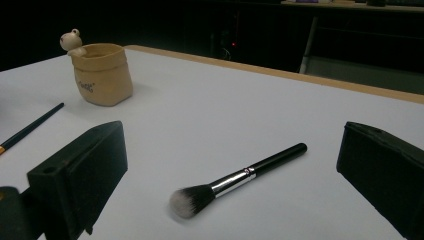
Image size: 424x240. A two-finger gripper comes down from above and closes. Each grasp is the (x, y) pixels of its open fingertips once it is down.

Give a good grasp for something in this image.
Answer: [[238, 166], [259, 191]]

